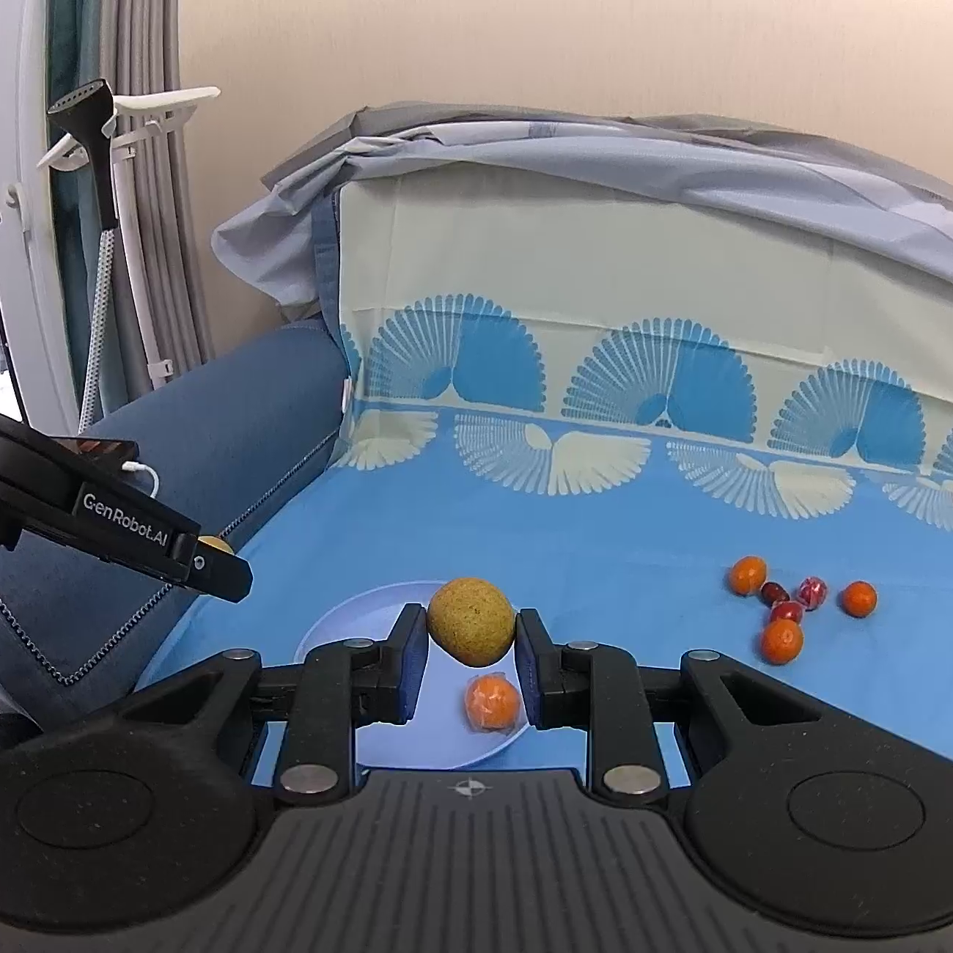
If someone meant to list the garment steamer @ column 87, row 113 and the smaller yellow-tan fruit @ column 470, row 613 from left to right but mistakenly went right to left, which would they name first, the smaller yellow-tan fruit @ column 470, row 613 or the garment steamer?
The smaller yellow-tan fruit

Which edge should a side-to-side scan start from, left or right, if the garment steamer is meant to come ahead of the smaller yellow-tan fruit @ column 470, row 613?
Left

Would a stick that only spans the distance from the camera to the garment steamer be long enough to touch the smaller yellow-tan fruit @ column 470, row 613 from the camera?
Yes

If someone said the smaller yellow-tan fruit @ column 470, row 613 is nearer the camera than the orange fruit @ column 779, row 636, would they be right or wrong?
Right

